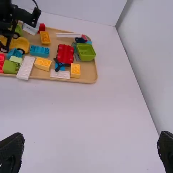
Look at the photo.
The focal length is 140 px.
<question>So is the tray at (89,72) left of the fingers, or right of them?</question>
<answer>Left.</answer>
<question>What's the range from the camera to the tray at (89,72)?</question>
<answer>530 mm.</answer>
